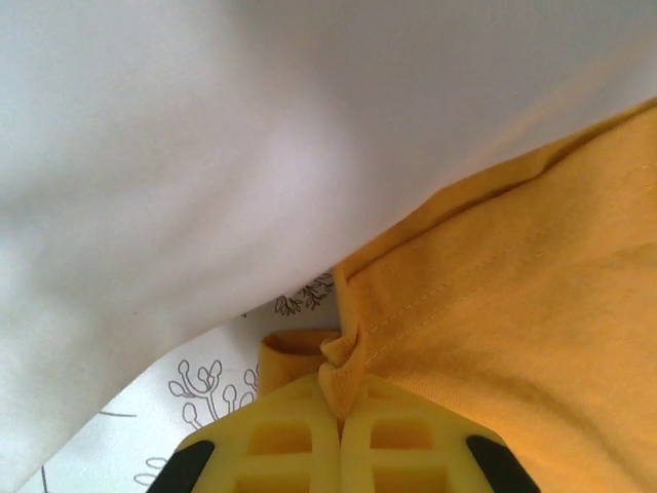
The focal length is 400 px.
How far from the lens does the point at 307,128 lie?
6.5 centimetres

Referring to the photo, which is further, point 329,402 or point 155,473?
point 155,473

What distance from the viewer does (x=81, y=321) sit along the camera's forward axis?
0.229 feet

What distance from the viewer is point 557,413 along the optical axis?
11.9 centimetres

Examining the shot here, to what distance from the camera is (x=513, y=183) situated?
0.11m

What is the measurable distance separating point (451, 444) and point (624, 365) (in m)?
0.10

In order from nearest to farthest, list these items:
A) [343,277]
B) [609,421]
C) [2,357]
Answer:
[2,357]
[343,277]
[609,421]

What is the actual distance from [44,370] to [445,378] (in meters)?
0.09

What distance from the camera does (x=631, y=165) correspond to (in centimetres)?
11.1

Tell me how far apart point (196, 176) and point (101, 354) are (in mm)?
39

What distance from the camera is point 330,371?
0.08 meters

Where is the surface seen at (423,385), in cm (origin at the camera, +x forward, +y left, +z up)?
(10.7, -2.4, -3.7)

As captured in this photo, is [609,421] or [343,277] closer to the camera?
[343,277]

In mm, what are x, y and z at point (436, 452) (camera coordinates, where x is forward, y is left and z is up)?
(60, -16, -31)

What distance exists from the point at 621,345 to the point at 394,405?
0.309ft

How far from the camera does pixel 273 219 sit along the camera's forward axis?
0.225 ft

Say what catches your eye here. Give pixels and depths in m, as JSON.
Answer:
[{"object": "orange hem", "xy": [349, 353], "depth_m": 0.084}]

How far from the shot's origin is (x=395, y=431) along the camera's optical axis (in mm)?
72
